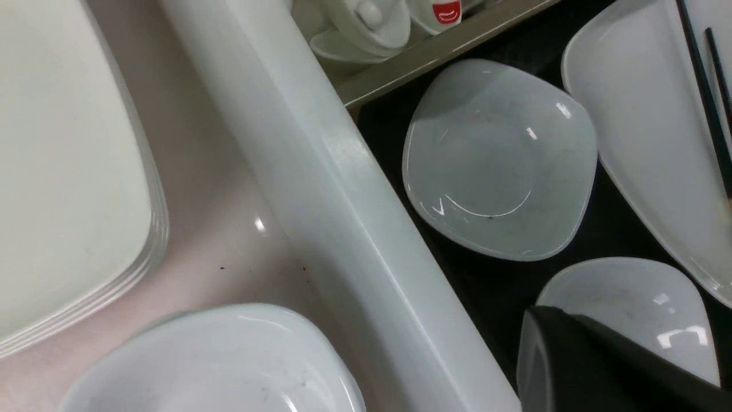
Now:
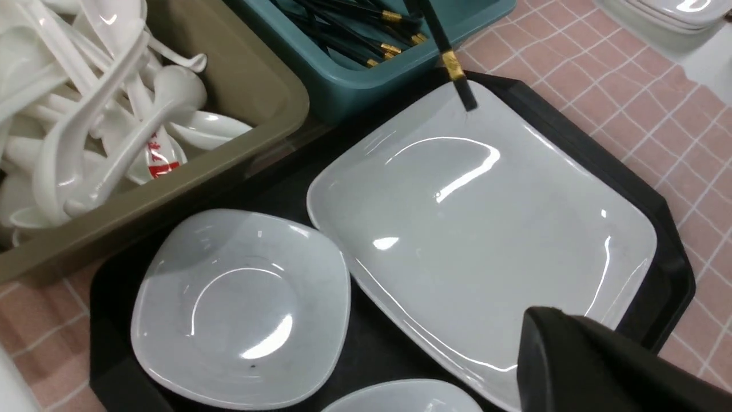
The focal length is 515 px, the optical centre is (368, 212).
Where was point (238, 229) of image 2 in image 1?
[491, 82]
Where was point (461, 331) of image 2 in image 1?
[689, 221]
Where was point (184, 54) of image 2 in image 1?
out of view
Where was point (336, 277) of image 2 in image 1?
[585, 147]
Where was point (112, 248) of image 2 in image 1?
hidden
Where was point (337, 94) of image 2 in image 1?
out of view
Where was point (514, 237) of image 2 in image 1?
out of view
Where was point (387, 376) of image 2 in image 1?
[609, 250]
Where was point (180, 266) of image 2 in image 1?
[438, 113]
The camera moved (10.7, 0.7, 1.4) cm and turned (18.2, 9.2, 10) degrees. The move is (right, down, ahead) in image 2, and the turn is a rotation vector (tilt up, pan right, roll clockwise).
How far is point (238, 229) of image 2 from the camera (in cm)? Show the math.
Same point in image 1: (491, 82)
Lens distortion: small
Without the rotation = (491, 82) rotated by (-18.2, -9.2, -10) degrees = (394, 238)
Parallax in x = 394 - 238 = 156 px
Pixels from centre = 394 - 368 = 26 px
Depth = (focal length * move right - pixels from centre * move ahead) / parallax = (515 * 10.7 - 26 * 1.4) / 156 = (5510.5 - 36.4) / 156 = 5474.1 / 156 = 35.1 cm
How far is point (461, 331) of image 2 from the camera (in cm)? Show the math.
Same point in image 1: (689, 221)
Lens distortion: small
Without the rotation = (689, 221) rotated by (-18.2, -9.2, -10) degrees = (604, 335)
Parallax in x = 604 - 461 = 143 px
Pixels from centre = 604 - 368 = 236 px
Depth = (focal length * move right - pixels from centre * move ahead) / parallax = (515 * 10.7 - 236 * 1.4) / 143 = (5510.5 - 330.4) / 143 = 5180.1 / 143 = 36.2 cm
